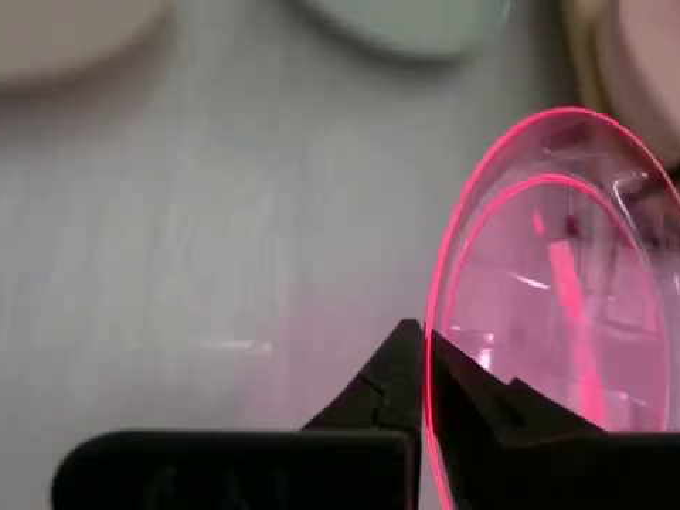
> Tell me the distance between the camera and the spot at (646, 84).
Approx. 26.0 cm.
> Distance of the spot at (408, 142) from the lens?
Approx. 27.8 cm.
> Does the spot at (67, 179) sit beyond the 10 cm mark from the camera? Reply YES or NO.
YES.
